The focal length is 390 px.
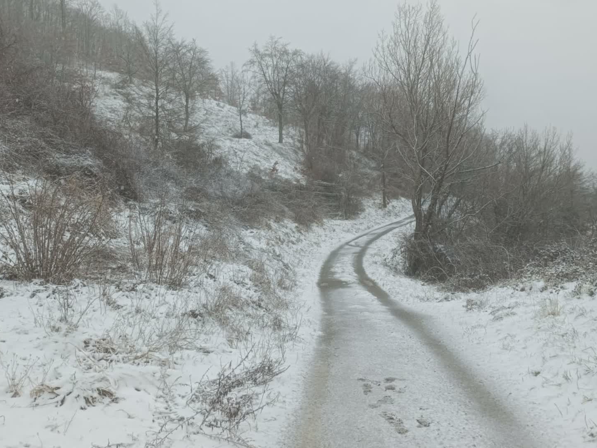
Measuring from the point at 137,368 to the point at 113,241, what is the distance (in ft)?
20.7

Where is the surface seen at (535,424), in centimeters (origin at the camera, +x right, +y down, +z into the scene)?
(279, 235, 436)

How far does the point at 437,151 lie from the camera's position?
1782 cm

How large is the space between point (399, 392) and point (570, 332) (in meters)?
3.33

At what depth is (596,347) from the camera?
5.45 metres

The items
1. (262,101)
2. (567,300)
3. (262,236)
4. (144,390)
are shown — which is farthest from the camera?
(262,101)

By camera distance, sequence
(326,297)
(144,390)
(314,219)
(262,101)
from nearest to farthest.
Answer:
(144,390) < (326,297) < (314,219) < (262,101)

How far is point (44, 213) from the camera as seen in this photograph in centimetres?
708

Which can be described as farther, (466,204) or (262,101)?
(262,101)

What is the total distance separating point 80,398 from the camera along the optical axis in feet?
13.9

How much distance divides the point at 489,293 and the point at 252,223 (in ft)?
48.4

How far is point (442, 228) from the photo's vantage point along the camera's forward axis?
1935 cm

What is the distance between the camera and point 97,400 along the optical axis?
4326 mm

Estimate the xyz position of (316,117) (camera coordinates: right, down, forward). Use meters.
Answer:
(2.29, -13.25, 48.71)

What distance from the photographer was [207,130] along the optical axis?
42520 millimetres

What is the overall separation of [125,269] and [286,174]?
31.0 meters

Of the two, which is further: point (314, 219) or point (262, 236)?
point (314, 219)

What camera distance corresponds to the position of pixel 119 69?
47.8 meters

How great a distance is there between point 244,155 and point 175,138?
28.4ft

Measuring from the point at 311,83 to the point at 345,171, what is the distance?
39.7 feet

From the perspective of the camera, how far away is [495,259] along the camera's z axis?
46.1 feet

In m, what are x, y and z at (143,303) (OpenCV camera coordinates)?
(-2.72, 1.41, 7.23)
